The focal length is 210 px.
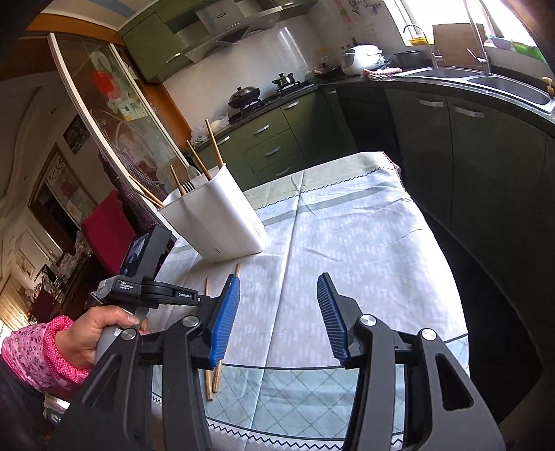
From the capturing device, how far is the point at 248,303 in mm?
305

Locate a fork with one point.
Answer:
(188, 187)

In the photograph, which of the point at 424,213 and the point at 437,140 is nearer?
the point at 437,140

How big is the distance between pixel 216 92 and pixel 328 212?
212.1 centimetres

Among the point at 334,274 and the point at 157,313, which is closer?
the point at 334,274

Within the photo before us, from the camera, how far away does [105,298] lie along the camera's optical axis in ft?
0.597

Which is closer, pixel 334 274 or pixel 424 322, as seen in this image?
pixel 424 322

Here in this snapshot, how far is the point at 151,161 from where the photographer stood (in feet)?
3.700

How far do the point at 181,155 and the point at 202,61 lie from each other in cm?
111.4

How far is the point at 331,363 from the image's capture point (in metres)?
0.189

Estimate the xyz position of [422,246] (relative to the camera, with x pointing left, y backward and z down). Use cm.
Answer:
(-19.0, -23.0, 2.2)

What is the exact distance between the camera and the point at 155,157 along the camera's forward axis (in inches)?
47.16

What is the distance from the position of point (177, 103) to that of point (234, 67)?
2.323ft

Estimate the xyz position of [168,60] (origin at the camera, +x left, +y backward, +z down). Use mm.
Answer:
(941, -1248, -1474)

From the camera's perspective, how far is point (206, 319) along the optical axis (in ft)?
0.267

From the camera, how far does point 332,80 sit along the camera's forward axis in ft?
4.303

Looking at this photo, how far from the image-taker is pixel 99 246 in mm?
794

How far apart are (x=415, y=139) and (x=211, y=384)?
1113mm
